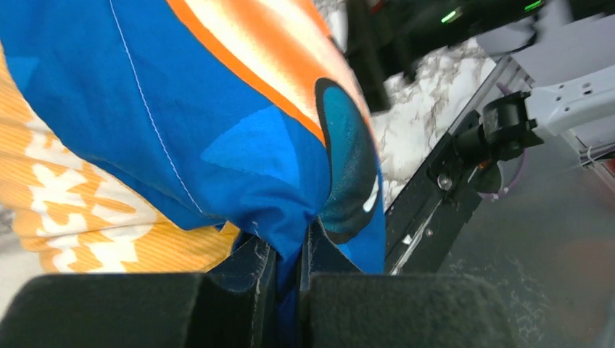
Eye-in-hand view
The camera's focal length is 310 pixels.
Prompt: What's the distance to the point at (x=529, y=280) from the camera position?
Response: 563 mm

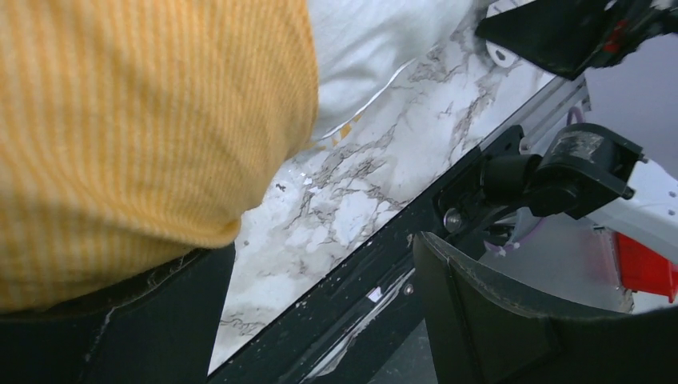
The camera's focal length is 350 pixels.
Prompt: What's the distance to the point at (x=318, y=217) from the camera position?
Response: 313 mm

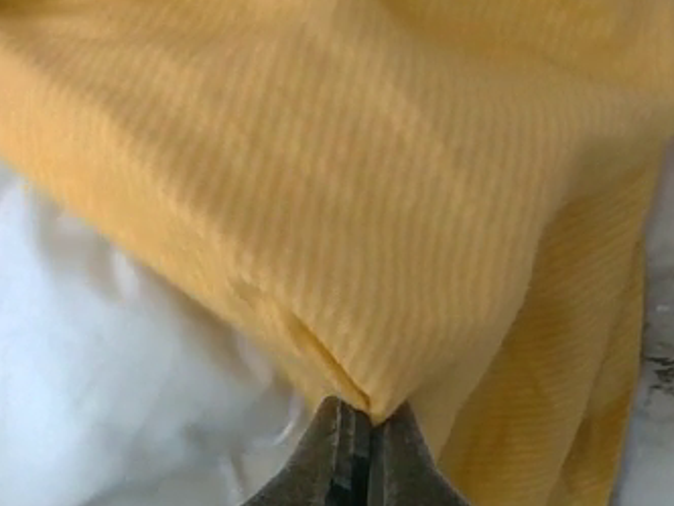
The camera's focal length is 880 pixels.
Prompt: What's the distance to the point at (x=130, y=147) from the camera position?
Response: 138 mm

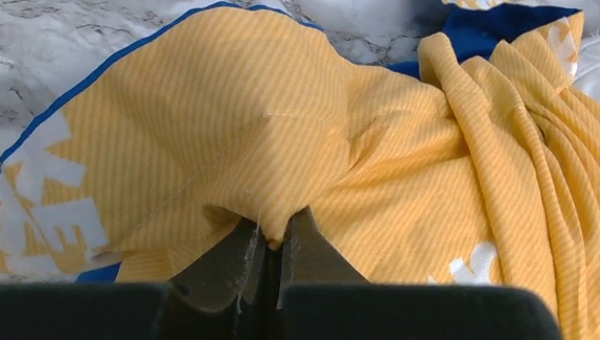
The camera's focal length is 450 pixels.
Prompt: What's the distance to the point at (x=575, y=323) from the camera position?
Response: 190 mm

